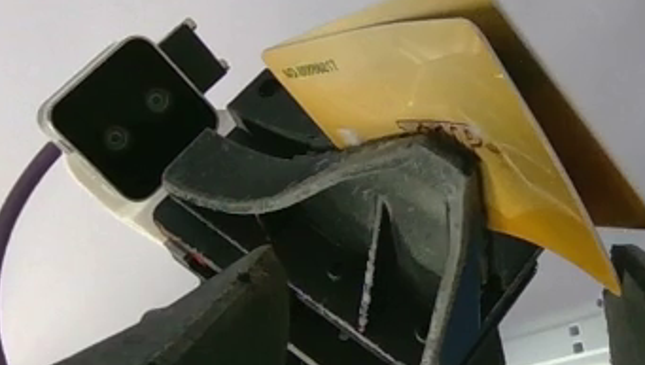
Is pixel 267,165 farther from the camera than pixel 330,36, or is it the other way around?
pixel 267,165
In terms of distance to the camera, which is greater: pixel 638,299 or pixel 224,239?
pixel 224,239
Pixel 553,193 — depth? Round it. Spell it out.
five inches
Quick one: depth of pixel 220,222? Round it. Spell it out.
nine inches
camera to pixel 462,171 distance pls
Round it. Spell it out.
six inches
